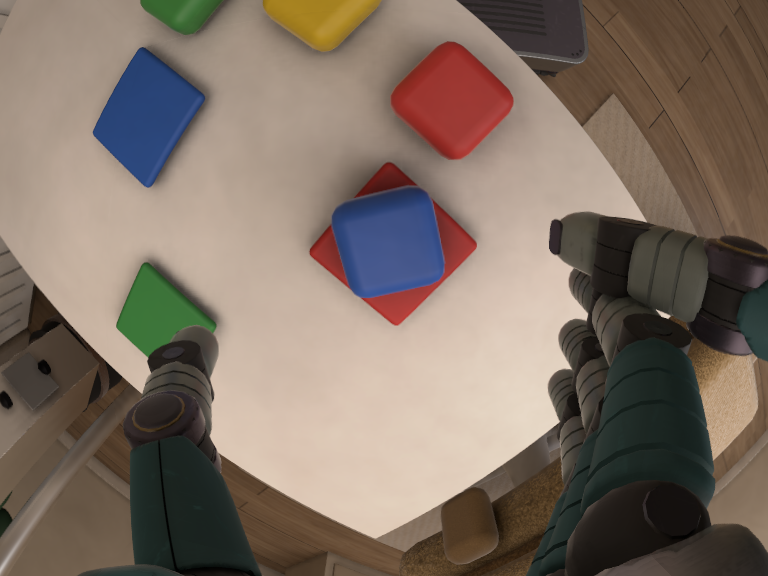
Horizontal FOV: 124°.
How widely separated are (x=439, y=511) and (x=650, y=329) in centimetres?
203.4

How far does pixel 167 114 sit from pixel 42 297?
1933 mm

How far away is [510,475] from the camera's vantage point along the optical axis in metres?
1.281

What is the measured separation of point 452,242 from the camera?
0.357 metres

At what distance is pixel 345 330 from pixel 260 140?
0.781 ft

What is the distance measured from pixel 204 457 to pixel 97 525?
2.712 m

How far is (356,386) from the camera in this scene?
44.6 cm

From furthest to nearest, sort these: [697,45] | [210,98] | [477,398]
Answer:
[697,45]
[477,398]
[210,98]

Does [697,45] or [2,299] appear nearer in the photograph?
[697,45]

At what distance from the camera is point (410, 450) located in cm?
48.7

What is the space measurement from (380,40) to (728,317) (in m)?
0.367

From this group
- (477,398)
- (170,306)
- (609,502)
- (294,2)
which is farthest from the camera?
(477,398)

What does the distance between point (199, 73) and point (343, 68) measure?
0.550ft

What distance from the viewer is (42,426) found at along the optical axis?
1.625 feet

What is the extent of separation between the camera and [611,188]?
349 millimetres

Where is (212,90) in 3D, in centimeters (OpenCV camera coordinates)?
(-19.1, -22.0, 32.1)

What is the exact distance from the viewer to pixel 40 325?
1.374 meters

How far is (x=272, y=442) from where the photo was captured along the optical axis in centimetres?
49.0

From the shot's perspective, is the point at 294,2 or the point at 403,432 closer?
the point at 294,2

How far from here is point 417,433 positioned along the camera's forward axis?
0.474m

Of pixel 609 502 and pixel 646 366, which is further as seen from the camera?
pixel 646 366

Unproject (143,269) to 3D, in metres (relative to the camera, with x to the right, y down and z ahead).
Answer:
(-0.301, -0.023, 0.374)

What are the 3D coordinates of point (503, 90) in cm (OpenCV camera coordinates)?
(10.9, -18.1, 27.8)
